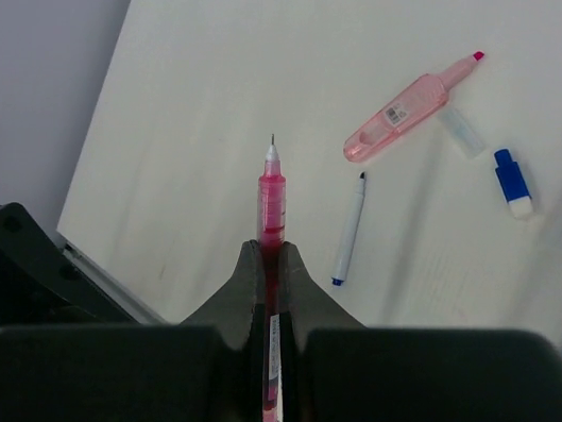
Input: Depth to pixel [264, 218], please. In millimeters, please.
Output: 137
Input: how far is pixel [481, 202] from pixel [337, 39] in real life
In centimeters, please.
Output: 19.0
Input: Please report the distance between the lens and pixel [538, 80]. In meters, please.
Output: 0.257
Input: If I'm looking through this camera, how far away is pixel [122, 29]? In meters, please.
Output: 0.619
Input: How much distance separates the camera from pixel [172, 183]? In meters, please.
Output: 0.470
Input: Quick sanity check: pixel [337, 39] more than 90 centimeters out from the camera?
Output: No.
